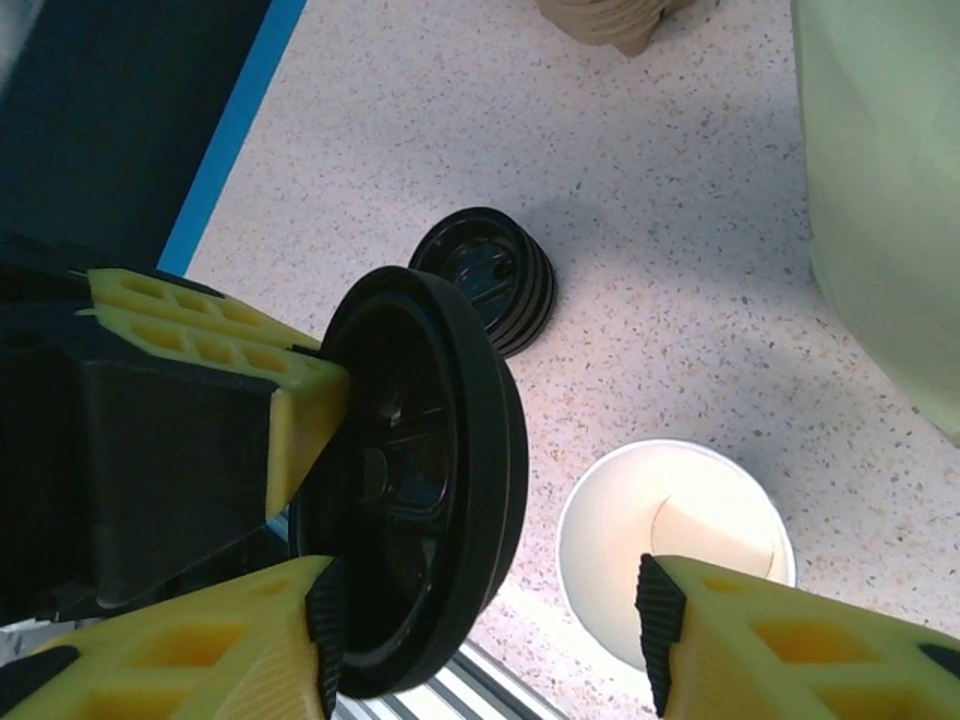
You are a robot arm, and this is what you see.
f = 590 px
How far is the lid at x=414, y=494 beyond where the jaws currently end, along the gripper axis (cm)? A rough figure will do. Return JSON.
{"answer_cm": 5}
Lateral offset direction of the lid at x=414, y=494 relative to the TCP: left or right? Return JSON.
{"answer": "left"}
